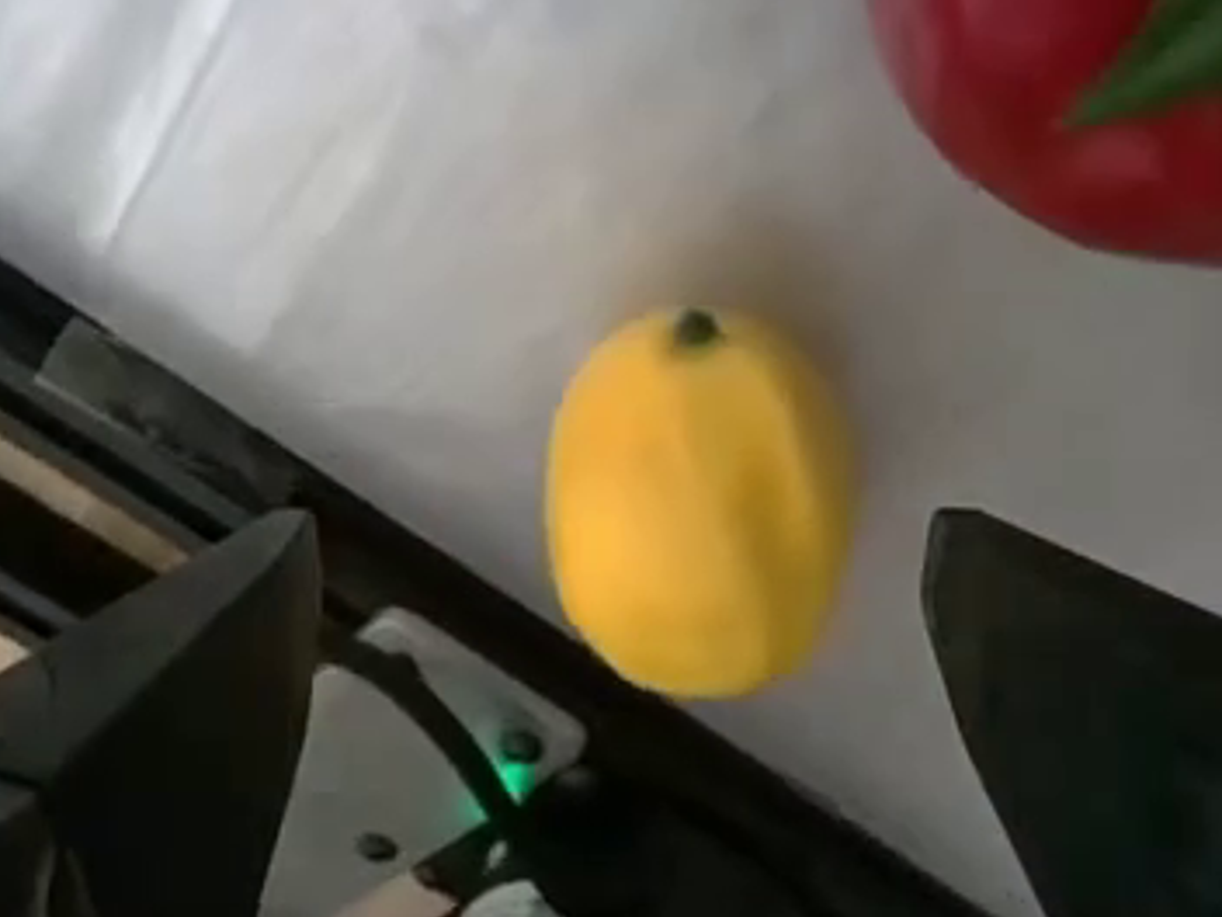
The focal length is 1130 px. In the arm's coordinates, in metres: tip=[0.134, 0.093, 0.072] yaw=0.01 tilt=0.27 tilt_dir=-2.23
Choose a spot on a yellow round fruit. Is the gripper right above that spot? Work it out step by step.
Yellow round fruit: at (702, 453)
Where the gripper would land: (674, 208)
Gap right in the image ≈ 0.008 m
Gap up in the image ≈ -0.021 m
Image right, in the arm's axes = (cos(yaw), sin(yaw)) = (cos(0.01), sin(0.01)) = (1.000, 0.010)
Image up, in the arm's axes = (-sin(yaw), cos(yaw)) = (-0.010, 1.000)
Move = gap right × image right + gap up × image up = 0.008 × (1.000, 0.010) + (-0.021) × (-0.010, 1.000) = (0.008, -0.021) m
Goal = tip + move = (0.134, 0.093) + (0.008, -0.021) = (0.142, 0.072) m
Length of the move = √(0.008² + (-0.021)²) = 0.022 m
Lined up (within 0.02 m)? 0.022 ≥ 0.02, so no
